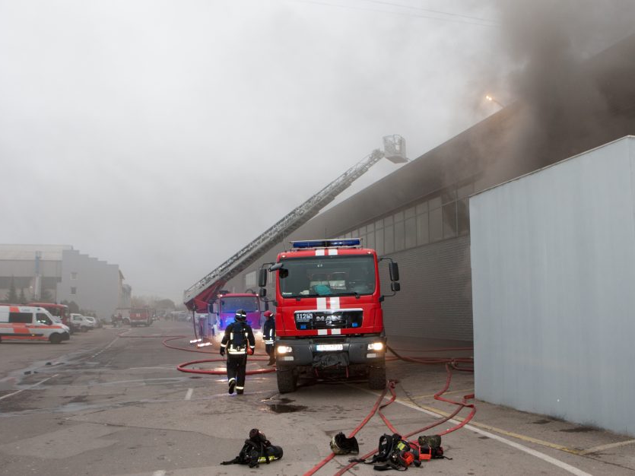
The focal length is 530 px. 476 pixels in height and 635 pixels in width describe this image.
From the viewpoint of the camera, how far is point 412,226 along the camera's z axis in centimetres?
2293

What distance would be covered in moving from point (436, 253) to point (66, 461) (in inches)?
661

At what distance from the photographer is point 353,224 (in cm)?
3012

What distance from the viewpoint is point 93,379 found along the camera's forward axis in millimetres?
12093

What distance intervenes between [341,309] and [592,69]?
780 centimetres

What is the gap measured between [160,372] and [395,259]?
13615mm

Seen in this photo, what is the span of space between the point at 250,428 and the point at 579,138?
35.6ft

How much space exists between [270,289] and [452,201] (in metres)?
10.2

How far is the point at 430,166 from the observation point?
2024 cm

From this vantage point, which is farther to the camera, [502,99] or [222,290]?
[222,290]

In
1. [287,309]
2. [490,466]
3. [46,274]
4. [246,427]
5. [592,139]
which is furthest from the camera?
[46,274]

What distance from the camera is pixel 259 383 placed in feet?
36.6

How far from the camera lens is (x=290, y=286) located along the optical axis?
9.29 metres

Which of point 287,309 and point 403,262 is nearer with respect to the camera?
point 287,309

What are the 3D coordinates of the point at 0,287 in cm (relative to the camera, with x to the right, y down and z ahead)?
(-4375, 678, 7432)

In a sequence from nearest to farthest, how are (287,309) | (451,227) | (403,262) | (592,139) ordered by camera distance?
1. (287,309)
2. (592,139)
3. (451,227)
4. (403,262)

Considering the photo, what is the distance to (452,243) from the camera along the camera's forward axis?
19222mm

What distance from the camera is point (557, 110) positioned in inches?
506

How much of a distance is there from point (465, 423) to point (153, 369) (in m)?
9.99

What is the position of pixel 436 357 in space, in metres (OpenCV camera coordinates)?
(3.42, 3.43, 15.23)

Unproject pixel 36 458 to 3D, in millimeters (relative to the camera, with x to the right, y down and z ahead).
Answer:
(-2808, 2205, 5381)

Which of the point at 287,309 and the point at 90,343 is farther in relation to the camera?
the point at 90,343

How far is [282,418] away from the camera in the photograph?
7.30 meters
